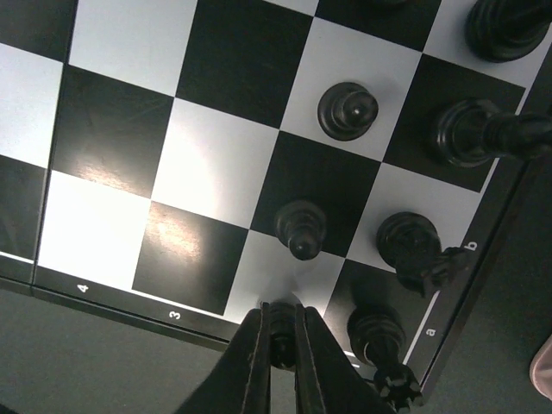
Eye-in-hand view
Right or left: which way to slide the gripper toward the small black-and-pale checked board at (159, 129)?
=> left
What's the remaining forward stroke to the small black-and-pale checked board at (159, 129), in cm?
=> approximately 3 centimetres
